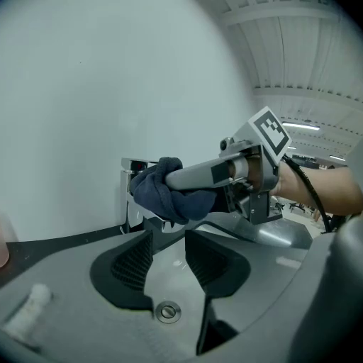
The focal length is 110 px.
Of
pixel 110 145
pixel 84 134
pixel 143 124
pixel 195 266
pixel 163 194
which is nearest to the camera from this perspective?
pixel 195 266

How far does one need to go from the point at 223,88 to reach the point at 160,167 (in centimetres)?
82.3

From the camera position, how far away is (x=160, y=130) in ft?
0.94

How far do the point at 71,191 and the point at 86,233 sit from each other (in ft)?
0.31

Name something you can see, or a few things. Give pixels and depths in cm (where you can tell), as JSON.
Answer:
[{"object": "cloth", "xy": [166, 195], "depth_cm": 11.5}, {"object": "faucet", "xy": [126, 188], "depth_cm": 17.9}, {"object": "drain", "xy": [167, 310]}]

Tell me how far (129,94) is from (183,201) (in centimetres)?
27.2

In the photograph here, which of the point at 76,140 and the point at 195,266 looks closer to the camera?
the point at 195,266

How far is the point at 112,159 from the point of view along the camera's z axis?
0.20m

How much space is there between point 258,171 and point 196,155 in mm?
340

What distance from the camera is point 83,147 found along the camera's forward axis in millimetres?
150

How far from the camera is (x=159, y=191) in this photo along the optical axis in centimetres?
11.5

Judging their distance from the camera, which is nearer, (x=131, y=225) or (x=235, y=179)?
(x=235, y=179)

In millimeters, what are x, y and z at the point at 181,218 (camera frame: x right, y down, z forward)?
(1, 43, 120)

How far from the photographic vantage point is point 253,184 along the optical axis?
0.13m

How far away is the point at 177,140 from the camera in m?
0.34

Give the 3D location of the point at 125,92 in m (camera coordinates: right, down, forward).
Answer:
(-0.123, -0.212, 0.183)

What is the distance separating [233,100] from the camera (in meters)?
0.72

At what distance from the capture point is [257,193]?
13.0cm
